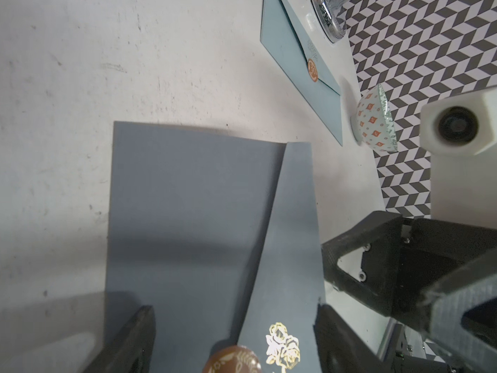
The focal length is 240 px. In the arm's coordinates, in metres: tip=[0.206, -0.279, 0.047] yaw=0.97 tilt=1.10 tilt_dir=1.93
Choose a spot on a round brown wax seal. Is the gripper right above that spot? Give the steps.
Round brown wax seal: pixel (230, 361)
Spot straight below the gripper: (183, 305)
Gap right in the image ~ 0.012 m
Gap up in the image ~ -0.020 m
Image right, in the arm's axes = (cos(yaw), sin(yaw)) = (cos(0.97), sin(0.97)) = (0.565, 0.825)
Image up, in the arm's axes = (-sin(yaw), cos(yaw)) = (-0.825, 0.565)
Move = gap right * image right + gap up * image up = 0.012 * (0.565, 0.825) + (-0.020) * (-0.825, 0.565) = (0.023, -0.001) m
Target = tip + move = (0.206, -0.279) + (0.023, -0.001) = (0.229, -0.280) m
Distance to move = sqrt(0.023**2 + (-0.001)**2) = 0.023 m
Lined up (within 0.02 m)? 0.023 >= 0.02, so no
